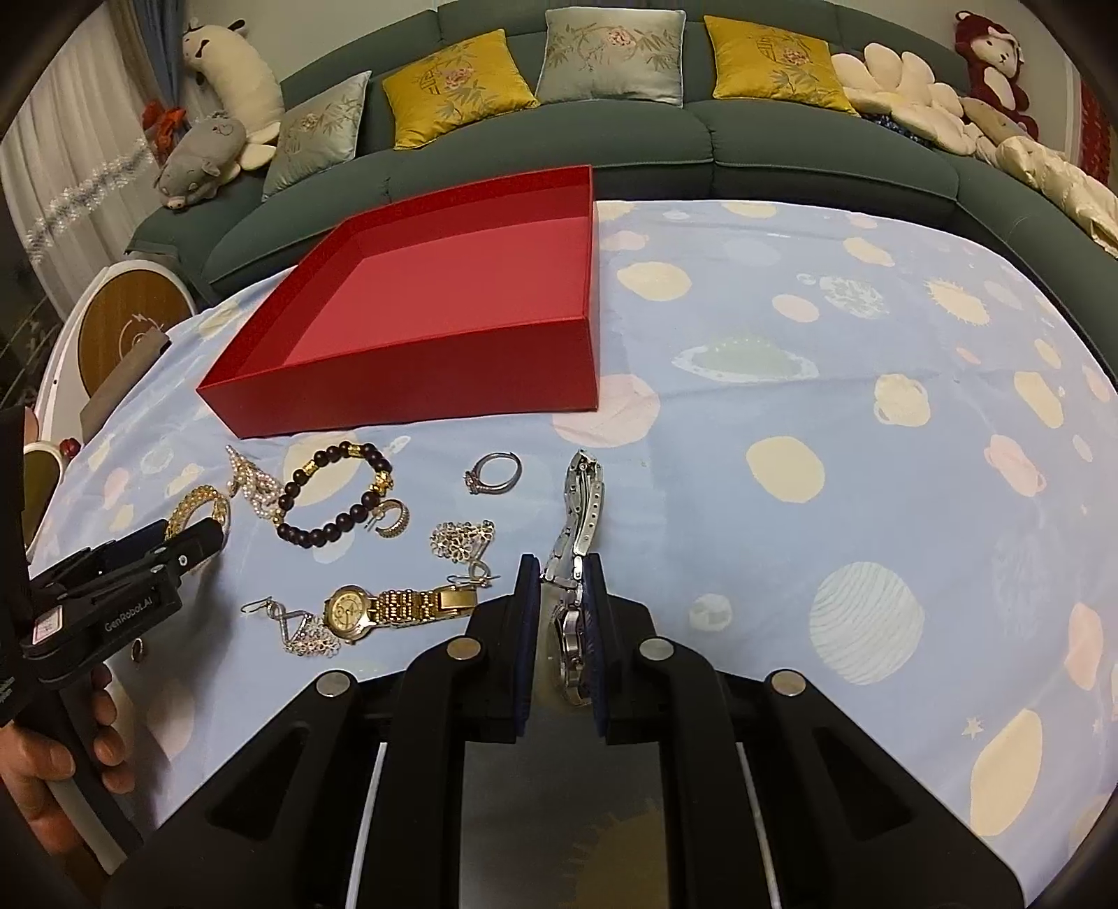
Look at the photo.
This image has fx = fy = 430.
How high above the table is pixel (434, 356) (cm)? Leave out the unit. 4.0
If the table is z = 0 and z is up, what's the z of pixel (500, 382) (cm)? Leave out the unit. 2.1
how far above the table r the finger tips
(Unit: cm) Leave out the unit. 1.8
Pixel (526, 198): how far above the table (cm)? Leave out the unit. 2.6
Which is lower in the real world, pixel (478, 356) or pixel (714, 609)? pixel (714, 609)
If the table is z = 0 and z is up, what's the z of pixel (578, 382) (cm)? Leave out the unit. 1.8
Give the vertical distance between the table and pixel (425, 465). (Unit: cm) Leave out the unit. 0.0
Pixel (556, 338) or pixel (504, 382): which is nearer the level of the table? pixel (504, 382)
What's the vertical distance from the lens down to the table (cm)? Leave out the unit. 14.1
